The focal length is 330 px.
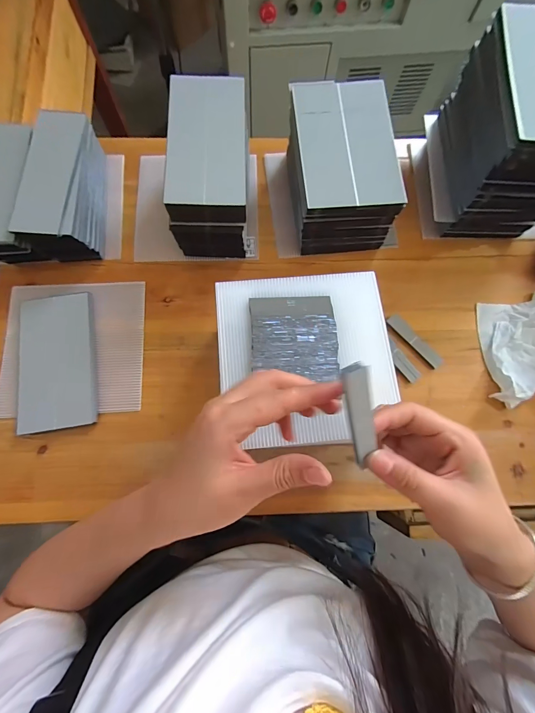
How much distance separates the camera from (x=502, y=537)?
0.672 feet

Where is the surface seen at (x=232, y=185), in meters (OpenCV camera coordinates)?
(-0.035, -0.169, 0.321)

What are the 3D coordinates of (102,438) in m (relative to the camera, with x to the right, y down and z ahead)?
(-0.182, 0.090, 0.359)

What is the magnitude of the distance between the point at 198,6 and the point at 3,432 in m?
1.917

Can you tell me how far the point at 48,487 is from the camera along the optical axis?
13.77 inches

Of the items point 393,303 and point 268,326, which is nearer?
point 268,326

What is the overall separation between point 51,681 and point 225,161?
44.6 centimetres

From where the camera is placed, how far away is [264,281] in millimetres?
327

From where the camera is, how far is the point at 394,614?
254 millimetres

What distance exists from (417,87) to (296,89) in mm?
974

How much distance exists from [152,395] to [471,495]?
1.035 ft

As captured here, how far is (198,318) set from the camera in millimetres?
403

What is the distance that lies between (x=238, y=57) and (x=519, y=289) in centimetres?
88.7

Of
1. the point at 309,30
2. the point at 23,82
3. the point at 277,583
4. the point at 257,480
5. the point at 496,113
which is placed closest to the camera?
the point at 257,480

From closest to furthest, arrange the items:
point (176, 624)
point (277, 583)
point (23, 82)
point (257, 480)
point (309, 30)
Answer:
point (257, 480), point (176, 624), point (277, 583), point (23, 82), point (309, 30)

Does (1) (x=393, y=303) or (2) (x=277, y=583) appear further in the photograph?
(1) (x=393, y=303)

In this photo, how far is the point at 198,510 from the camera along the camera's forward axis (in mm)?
203

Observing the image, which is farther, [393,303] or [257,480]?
[393,303]

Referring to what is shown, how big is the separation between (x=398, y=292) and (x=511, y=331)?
0.459ft

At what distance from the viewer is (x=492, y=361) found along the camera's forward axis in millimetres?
391

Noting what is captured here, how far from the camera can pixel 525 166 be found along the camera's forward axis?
313 millimetres

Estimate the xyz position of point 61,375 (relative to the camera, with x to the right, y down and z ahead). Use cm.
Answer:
(-23.1, 2.1, 36.4)

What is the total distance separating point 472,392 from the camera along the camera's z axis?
38.9cm
